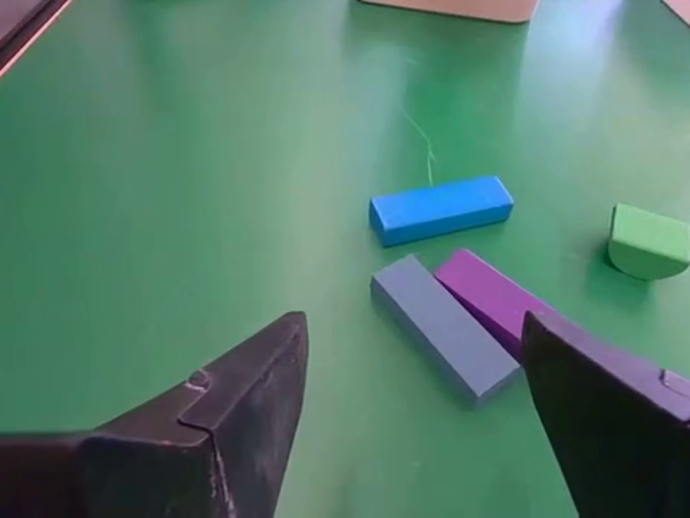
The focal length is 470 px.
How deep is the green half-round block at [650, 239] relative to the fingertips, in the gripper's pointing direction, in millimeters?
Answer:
126
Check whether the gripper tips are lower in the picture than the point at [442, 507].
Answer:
no
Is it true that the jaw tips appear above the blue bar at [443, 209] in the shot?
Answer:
no
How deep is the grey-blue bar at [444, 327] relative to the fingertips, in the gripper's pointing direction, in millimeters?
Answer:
83
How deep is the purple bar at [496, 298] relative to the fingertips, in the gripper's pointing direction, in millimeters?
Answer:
96
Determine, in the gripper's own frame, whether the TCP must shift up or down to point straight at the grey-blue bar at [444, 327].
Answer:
down
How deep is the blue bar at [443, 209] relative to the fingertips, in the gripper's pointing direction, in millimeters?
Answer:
146
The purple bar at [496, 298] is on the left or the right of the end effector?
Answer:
right
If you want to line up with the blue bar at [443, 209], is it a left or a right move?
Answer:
right
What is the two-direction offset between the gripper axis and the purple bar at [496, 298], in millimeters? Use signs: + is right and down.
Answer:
(41, 36)
